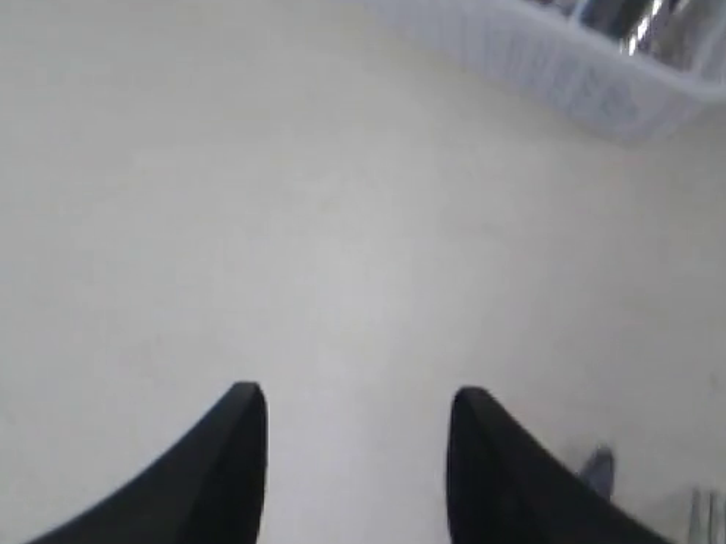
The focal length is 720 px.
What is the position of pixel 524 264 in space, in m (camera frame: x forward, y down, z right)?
(0.306, -0.003, 0.068)

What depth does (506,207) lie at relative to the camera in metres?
0.31

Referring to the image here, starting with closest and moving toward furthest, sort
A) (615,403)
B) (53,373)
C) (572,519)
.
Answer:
(572,519) < (615,403) < (53,373)

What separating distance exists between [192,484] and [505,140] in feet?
0.84

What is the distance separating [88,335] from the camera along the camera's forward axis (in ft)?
1.09

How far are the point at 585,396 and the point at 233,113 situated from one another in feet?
0.64

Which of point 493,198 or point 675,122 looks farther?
point 493,198

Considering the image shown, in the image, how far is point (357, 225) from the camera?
1.043 feet

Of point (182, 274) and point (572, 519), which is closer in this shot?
point (572, 519)

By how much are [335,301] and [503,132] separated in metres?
0.10

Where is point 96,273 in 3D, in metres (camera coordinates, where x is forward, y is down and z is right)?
(0.333, 0.001, -0.124)

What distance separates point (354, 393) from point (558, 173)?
127 millimetres

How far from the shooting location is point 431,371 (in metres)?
0.31

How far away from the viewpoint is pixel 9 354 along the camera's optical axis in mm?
337

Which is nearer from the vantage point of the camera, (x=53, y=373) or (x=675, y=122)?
(x=675, y=122)

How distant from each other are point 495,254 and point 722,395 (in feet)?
0.34

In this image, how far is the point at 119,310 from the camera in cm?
33.0

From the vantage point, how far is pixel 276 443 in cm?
31.5

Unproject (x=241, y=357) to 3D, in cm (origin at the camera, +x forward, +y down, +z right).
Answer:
(32.1, 3.8, -5.4)

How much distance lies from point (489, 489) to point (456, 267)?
0.721 feet

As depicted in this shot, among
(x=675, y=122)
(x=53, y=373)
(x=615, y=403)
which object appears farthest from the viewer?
(x=53, y=373)

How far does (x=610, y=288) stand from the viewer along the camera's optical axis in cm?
30.1

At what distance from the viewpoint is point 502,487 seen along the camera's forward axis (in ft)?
0.29
